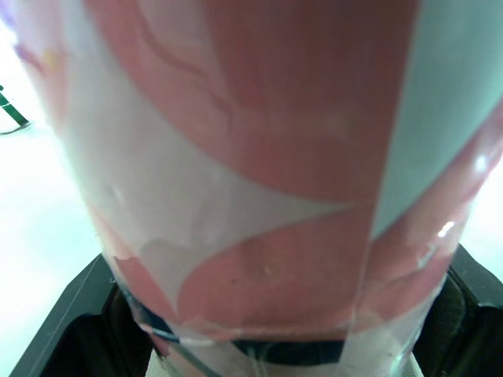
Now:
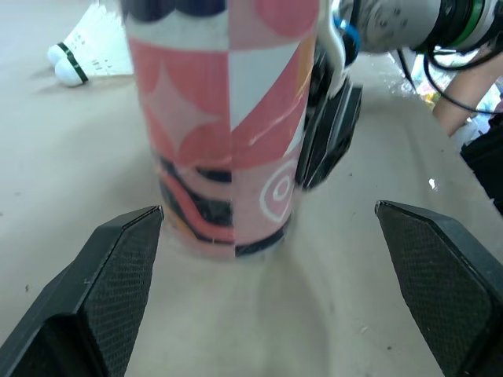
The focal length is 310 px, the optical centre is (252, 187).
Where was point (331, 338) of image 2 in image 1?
out of view
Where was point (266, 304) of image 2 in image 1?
out of view
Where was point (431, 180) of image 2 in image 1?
out of view
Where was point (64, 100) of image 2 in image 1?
out of view
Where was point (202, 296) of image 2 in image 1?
out of view
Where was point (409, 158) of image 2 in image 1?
out of view
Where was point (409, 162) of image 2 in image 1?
out of view
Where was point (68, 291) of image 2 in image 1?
on the gripper
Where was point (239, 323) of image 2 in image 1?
out of view
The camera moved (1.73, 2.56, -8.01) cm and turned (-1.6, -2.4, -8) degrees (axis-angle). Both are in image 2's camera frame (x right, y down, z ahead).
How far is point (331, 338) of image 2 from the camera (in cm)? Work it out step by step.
Same point in image 1: out of view, so can't triangulate
Depth by eye: about 11.4 cm
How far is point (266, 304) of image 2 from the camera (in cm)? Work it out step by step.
Same point in image 1: out of view, so can't triangulate
Depth by eye: about 12.4 cm
